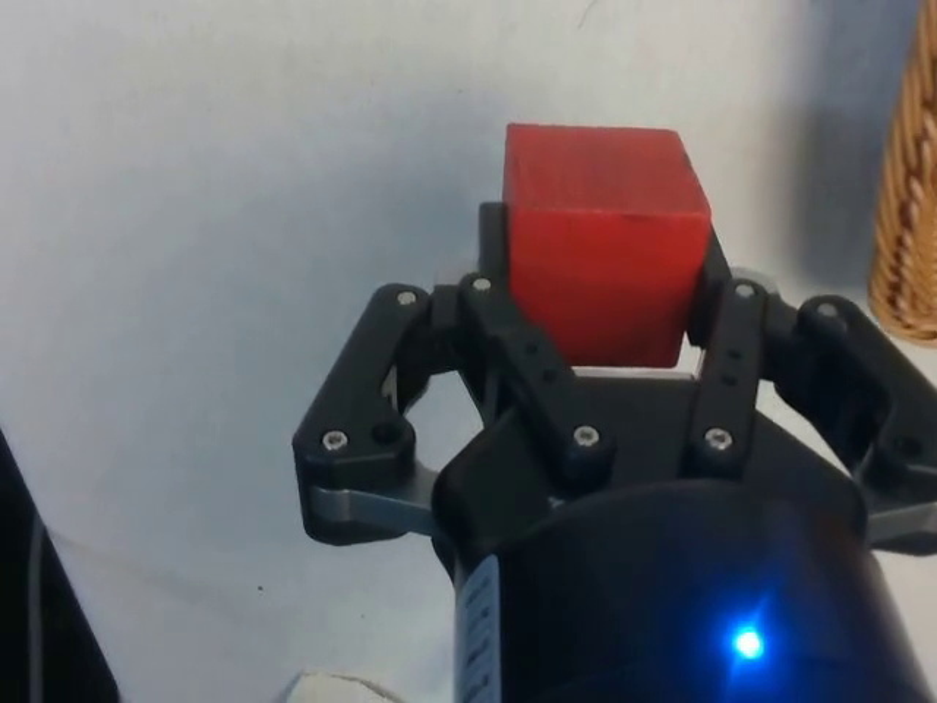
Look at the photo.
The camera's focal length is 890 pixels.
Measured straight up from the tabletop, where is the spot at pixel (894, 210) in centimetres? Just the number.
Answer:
6.2
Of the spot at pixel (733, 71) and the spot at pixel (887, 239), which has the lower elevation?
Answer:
spot at pixel (733, 71)
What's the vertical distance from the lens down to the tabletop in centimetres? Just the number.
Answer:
34.9
